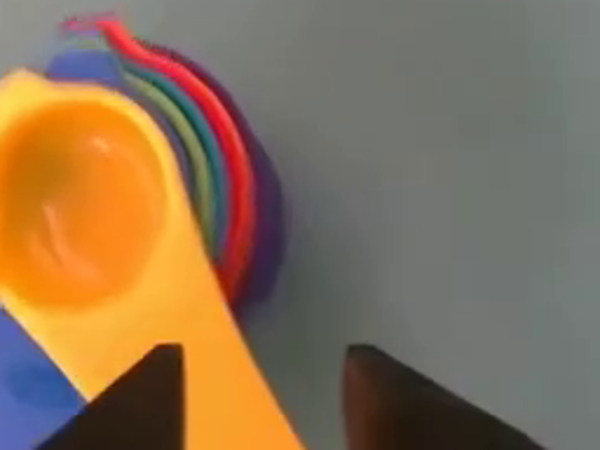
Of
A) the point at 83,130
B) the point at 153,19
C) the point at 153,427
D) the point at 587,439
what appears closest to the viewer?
the point at 153,427

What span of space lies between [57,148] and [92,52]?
0.03 meters

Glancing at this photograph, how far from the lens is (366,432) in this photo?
3.70 inches

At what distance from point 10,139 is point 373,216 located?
0.10 m

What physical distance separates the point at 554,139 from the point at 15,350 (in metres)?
0.15

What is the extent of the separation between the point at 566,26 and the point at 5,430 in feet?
0.59

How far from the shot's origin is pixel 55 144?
6.67 inches

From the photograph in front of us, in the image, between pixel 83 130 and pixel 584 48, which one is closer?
pixel 83 130

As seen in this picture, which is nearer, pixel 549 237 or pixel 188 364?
pixel 188 364

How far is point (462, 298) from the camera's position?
216mm

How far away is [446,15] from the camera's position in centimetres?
22.6

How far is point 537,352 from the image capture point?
0.692ft

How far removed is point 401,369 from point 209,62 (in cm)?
16.1

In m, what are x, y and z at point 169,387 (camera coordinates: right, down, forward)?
(-0.015, 0.019, 0.088)

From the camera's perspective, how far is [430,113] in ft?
0.73

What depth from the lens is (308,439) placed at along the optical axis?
0.719ft

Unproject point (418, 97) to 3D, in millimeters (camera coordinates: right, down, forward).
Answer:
(33, -36, 224)

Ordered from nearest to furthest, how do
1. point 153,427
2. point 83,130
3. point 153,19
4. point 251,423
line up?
point 153,427 → point 251,423 → point 83,130 → point 153,19

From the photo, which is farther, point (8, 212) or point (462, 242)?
point (462, 242)

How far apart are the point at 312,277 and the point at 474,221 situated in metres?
0.05

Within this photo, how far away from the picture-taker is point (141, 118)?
16.2cm

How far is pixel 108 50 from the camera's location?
176mm

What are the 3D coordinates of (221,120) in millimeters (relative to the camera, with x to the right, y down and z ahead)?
(-19, -24, 174)
